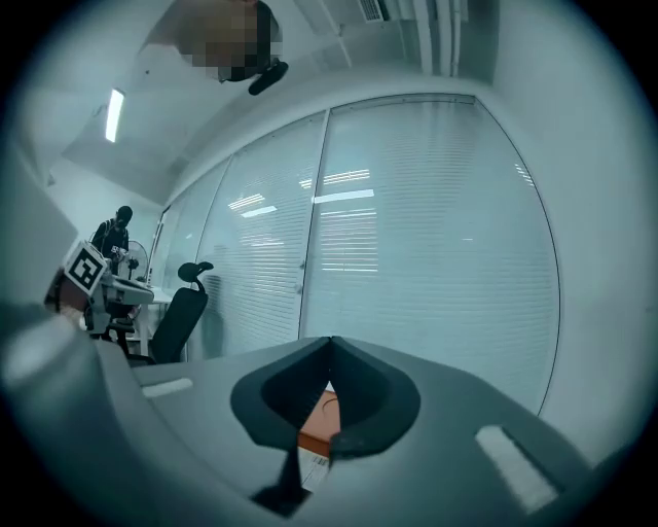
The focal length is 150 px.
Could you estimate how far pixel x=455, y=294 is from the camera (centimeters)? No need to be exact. 42 cm from the camera.
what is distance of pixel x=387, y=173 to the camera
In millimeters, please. I'd estimate 594 mm.
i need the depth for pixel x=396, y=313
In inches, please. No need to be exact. The camera is 19 in from pixel x=396, y=313.
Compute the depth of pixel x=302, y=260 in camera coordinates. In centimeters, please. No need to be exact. Somewhere near 65 cm.
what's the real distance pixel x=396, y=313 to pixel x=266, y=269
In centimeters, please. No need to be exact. Somewhere around 60 cm.
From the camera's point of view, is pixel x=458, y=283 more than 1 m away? No
